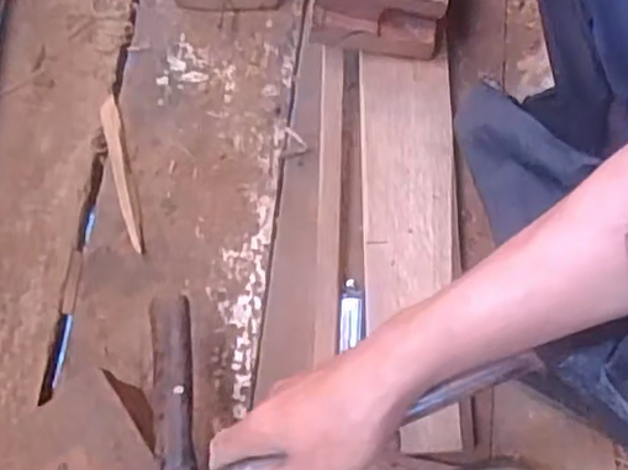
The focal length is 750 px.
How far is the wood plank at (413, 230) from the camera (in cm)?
66.4
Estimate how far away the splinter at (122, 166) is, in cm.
72.8
